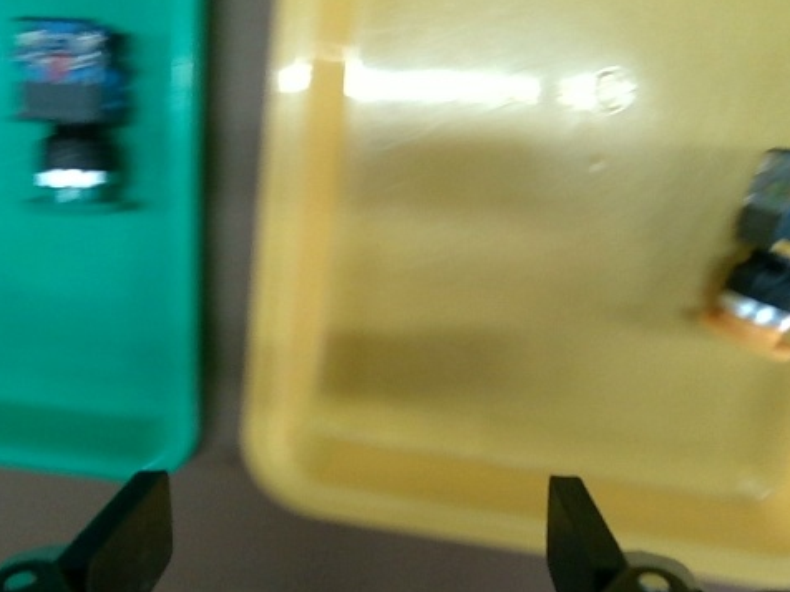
If the image were mirrored left to right before planning, on which side, left or right, would the green tray @ (35,325) appear?

Right.

Suppose a robot drags the yellow tray @ (541,65) a little to the left. Relative to the image, is that away from the centre or toward the centre?

Toward the centre.

